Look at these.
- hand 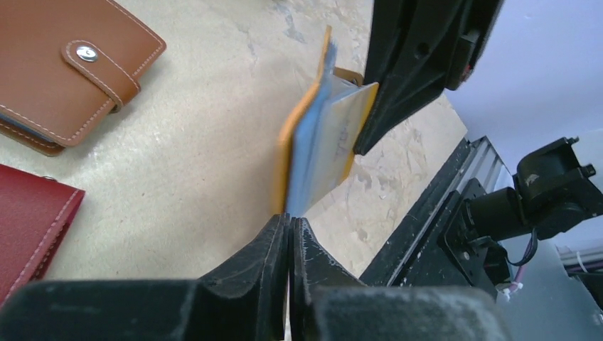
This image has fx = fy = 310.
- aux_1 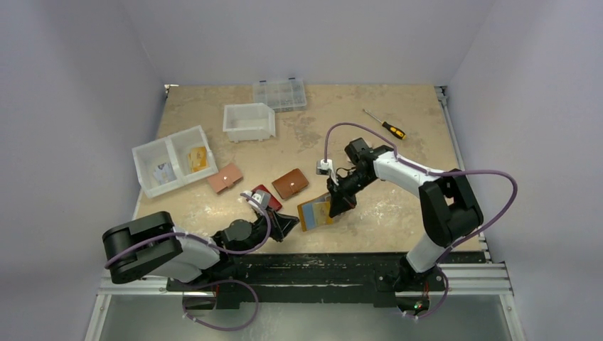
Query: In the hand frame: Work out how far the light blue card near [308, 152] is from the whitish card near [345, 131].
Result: The distance is about 1.7 inches.
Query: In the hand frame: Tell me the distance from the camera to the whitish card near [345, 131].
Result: Approximately 7.8 inches.
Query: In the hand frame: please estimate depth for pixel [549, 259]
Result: Looks like 22.5 inches.
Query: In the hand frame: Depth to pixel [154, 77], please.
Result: That's 8.7 inches.
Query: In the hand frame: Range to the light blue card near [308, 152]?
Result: Maybe 6.5 inches.
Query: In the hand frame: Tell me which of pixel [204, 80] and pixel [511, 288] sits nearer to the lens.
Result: Pixel [204, 80], it seems.
